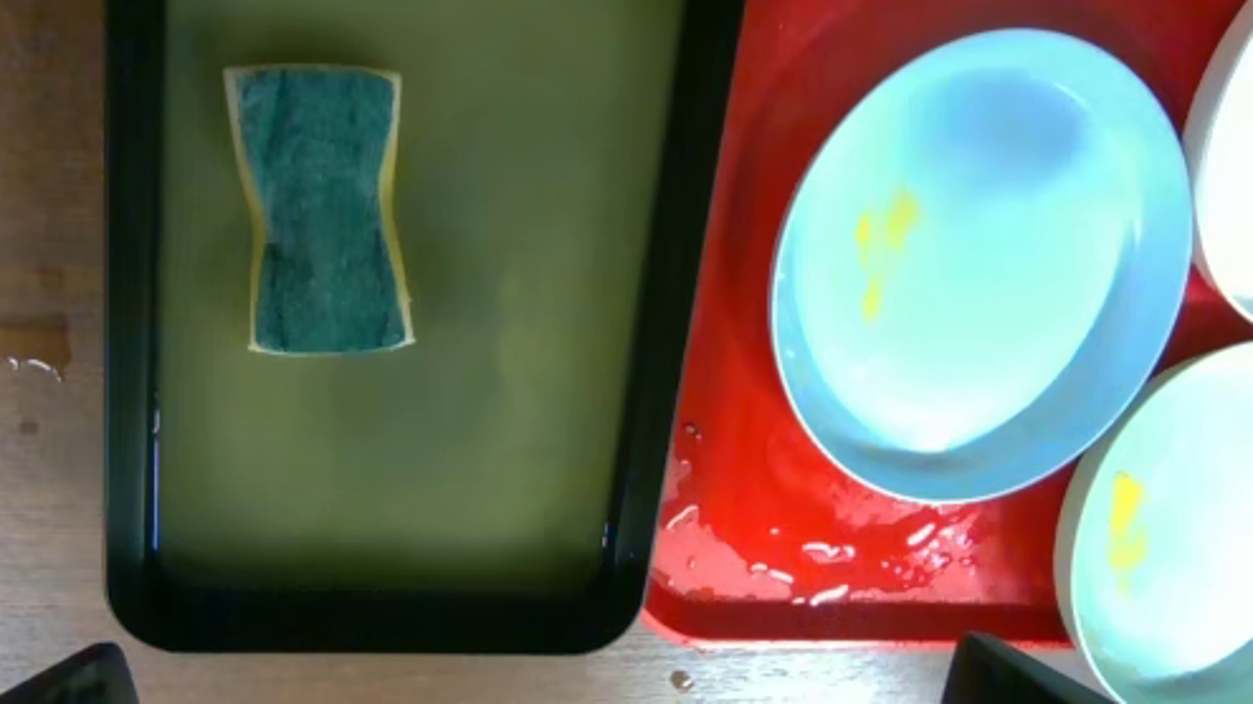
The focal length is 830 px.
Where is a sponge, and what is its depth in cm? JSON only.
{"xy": [310, 112], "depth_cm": 25.4}
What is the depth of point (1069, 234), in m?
0.347
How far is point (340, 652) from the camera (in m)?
0.296
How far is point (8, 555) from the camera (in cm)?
29.9
